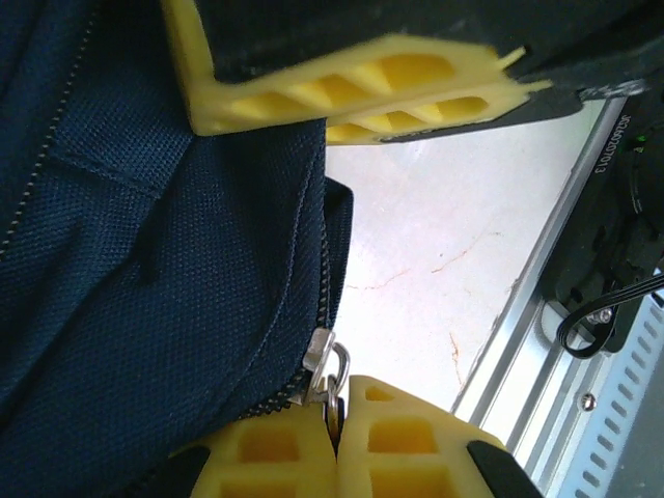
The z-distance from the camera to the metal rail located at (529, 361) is 21.1 centimeters.
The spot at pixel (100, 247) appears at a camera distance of 6.3 centimeters.
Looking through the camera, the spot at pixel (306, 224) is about 6.8 centimeters away.
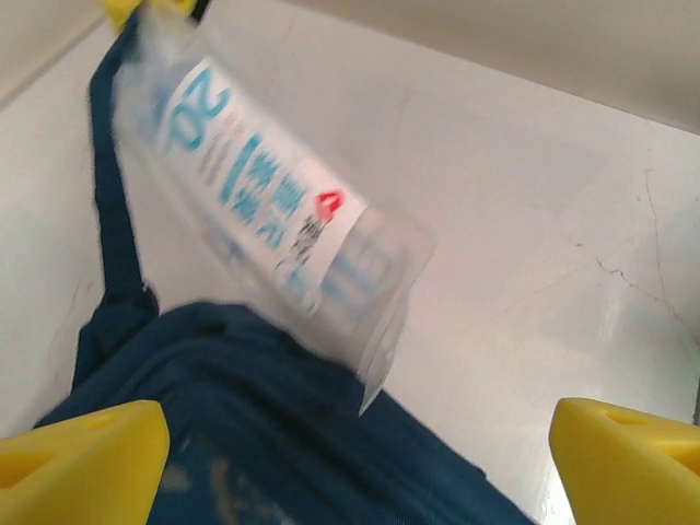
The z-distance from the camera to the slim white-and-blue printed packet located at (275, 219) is 15.2 centimeters.
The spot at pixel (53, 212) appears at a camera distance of 39.6 centimeters.
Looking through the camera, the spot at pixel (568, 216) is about 39.1 centimeters away.
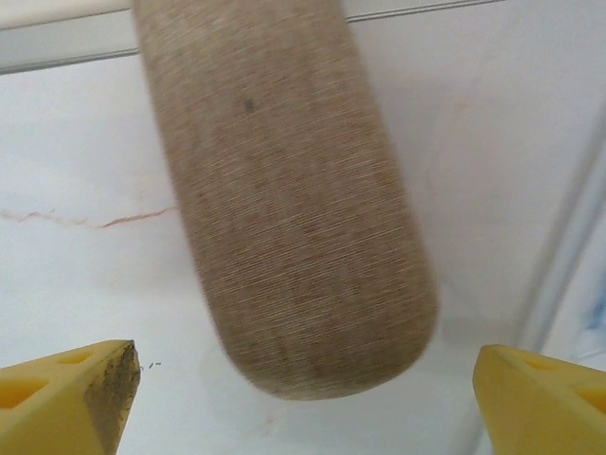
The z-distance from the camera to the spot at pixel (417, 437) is 11.3 centimeters.
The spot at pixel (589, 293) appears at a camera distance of 10.9 centimeters.
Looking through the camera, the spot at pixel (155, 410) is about 12.8 centimeters away.
